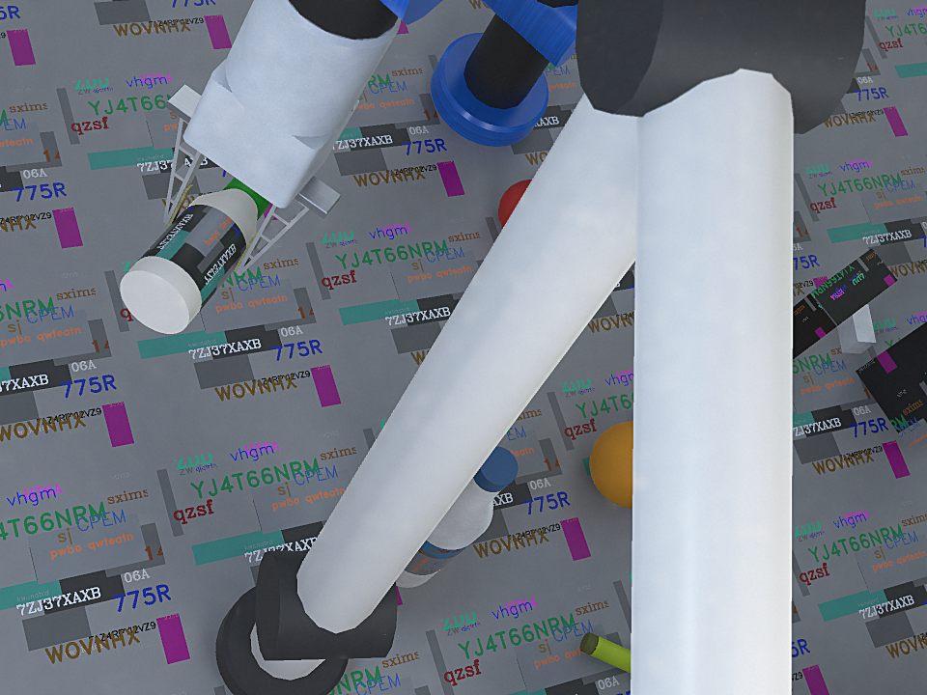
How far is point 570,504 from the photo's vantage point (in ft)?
4.57

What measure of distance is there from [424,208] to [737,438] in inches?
36.53

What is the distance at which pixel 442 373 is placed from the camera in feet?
2.66

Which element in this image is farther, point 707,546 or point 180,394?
point 180,394

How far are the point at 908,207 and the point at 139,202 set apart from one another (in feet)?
2.75

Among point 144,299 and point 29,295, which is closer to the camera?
point 144,299

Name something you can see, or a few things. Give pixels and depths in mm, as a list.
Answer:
- bottle (192, 258): 935 mm

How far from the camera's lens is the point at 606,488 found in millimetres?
1367

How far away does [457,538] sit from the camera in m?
1.19

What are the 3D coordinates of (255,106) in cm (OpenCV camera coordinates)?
(-11.3, -13.1, 83.0)

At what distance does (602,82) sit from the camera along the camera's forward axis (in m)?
0.60

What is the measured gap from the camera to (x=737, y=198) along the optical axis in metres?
0.57

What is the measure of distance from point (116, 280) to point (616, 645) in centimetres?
54.0

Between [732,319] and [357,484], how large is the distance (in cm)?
42.3

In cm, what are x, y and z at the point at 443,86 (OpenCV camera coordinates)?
(-1.9, -25.5, 149.4)

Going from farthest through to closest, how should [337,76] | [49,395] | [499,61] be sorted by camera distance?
[499,61]
[49,395]
[337,76]

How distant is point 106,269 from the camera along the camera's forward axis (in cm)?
133.2

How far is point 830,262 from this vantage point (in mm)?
1612
